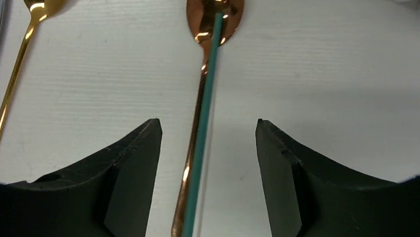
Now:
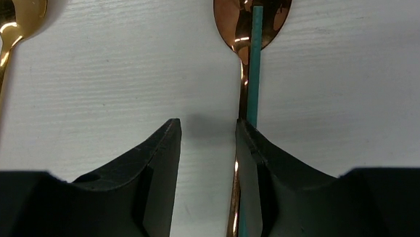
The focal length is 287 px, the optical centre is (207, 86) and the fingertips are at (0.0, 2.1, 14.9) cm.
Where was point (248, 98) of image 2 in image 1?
[206, 83]
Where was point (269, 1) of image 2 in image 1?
[223, 9]
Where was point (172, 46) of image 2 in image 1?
[154, 35]
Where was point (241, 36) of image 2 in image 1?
[203, 33]
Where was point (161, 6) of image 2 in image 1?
[150, 6]
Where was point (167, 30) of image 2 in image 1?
[152, 23]
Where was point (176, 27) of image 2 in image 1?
[159, 22]
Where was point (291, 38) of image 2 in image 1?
[243, 40]
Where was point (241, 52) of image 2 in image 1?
[203, 44]
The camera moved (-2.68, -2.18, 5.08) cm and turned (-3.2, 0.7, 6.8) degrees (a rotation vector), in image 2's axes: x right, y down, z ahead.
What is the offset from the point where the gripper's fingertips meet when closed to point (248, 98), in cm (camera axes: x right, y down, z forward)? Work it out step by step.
In image 1: (206, 83)
Lens distortion: small
With the camera's turn undone = (206, 83) rotated by (3.2, -0.7, -6.8) degrees = (201, 67)
Shift in x = 201 - 248 = -47 px
Pixels from centre = 201 - 207 = -6 px
Depth = (focal length * move right - pixels from centre * move ahead) / shift = (287 * (-2.68) - (-6) * 5.08) / (-47) = (-769.16 - (-30.48)) / (-47) = -738.68 / (-47) = 15.7 cm
Right of the camera = (x - centre x) * depth / focal length = (248 - 207) * 15.7 / 287 = 2.2 cm
Down from the camera = (y - centre y) * depth / focal length = (98 - 86) * 15.7 / 287 = 0.7 cm
From the fingertips = (right, down, depth) - fingertips = (2.2, 0.7, 15.7) - (0.0, 2.1, 14.9) = (2.2, -1.4, 0.8) cm
Between the fingers? no
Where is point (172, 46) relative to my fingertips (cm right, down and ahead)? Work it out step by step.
In image 1: (154, 35)
Lens distortion: small
With the camera's turn undone = (154, 35) rotated by (3.2, -0.7, -6.8) degrees = (143, 25)
Shift in x = 143 - 172 = -29 px
Pixels from centre = 143 - 207 = -64 px
Depth = (focal length * move right - pixels from centre * move ahead) / shift = (287 * (-2.68) - (-64) * 5.08) / (-29) = (-769.16 - (-325.12)) / (-29) = -444.04 / (-29) = 15.3 cm
Right of the camera = (x - centre x) * depth / focal length = (172 - 207) * 15.3 / 287 = -1.9 cm
Down from the camera = (y - centre y) * depth / focal length = (46 - 86) * 15.3 / 287 = -2.1 cm
From the fingertips = (right, down, depth) - fingertips = (-1.9, -2.1, 15.3) - (0.0, 2.1, 14.9) = (-1.9, -4.2, 0.4) cm
Between the fingers? no
